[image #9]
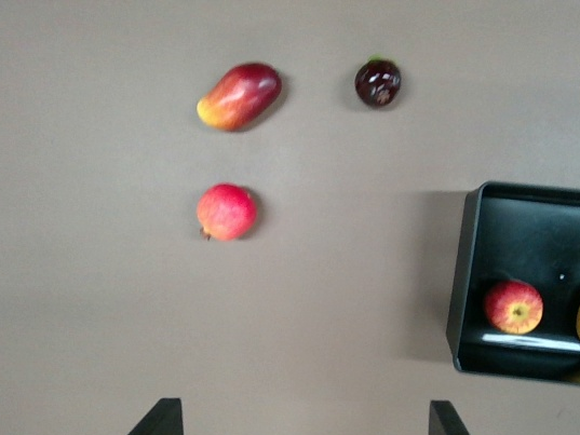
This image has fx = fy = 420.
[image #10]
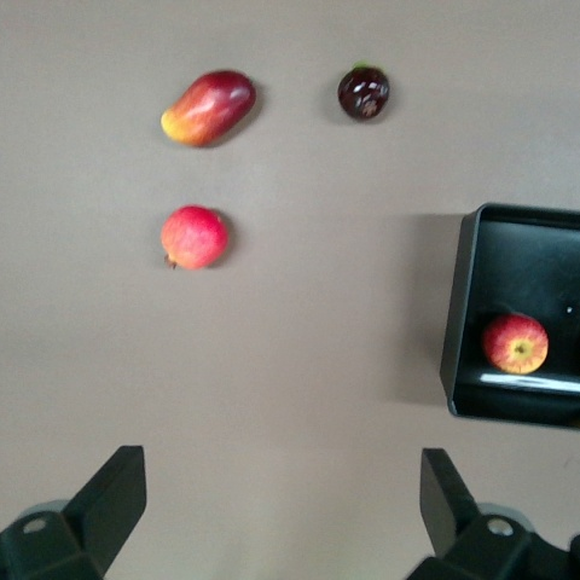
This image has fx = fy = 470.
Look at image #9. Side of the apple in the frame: right.
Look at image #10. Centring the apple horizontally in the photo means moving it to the left.
